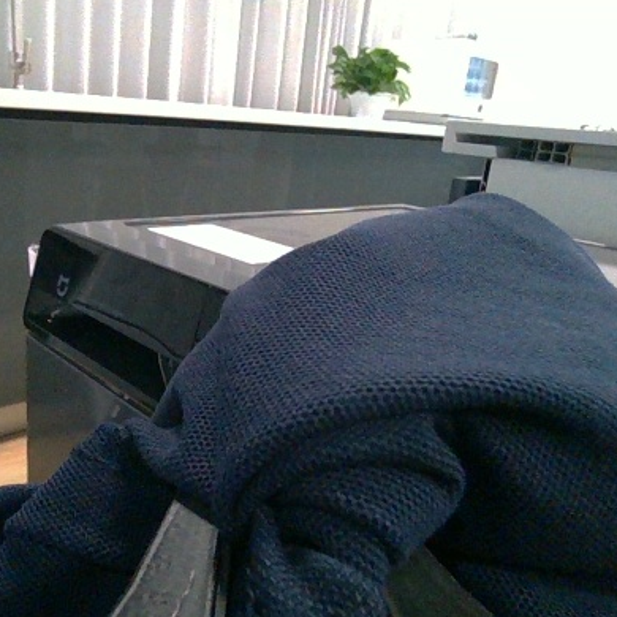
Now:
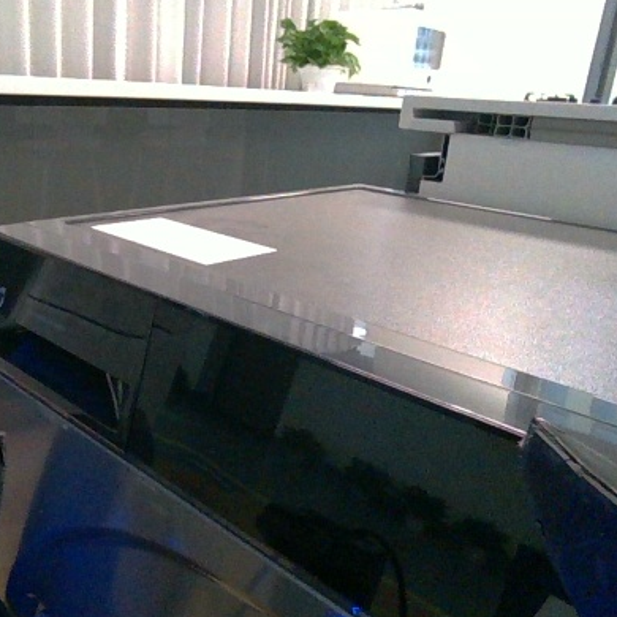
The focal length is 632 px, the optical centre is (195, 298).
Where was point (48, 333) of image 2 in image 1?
[106, 319]
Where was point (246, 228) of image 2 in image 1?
[290, 236]
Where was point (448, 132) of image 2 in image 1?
[490, 156]
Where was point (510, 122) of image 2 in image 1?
[551, 148]
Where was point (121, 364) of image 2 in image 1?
[171, 347]
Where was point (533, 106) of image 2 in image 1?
[574, 134]
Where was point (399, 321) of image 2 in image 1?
hidden
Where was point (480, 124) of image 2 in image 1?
[521, 149]
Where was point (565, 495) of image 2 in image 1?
on the gripper
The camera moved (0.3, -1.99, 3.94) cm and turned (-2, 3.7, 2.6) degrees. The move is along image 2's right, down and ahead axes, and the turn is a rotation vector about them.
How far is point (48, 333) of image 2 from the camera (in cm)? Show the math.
Match in image 1: (106, 319)
Lens distortion: small
Corrected for the turn = (106, 319) rotated by (2, -3.7, -2.6) degrees = (65, 302)
Disparity in y = 302 - 333 = -31 px
Pixels from centre = 302 - 298 = 4 px
Depth = (focal length * move down - pixels from centre * move ahead) / disparity = (632 * (-1.99) - 4 * 3.94) / (-31) = (-1257.68 - 15.76) / (-31) = -1273.44 / (-31) = 41.1 cm
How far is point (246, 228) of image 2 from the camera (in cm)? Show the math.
Match in image 1: (290, 236)
Lens distortion: small
Corrected for the turn = (290, 236) rotated by (2, -3.7, -2.6) degrees = (246, 211)
Disparity in y = 211 - 228 = -17 px
Pixels from centre = 211 - 298 = -87 px
Depth = (focal length * move down - pixels from centre * move ahead) / disparity = (632 * (-1.99) - (-87) * 3.94) / (-17) = (-1257.68 - (-342.78)) / (-17) = -914.9 / (-17) = 53.8 cm
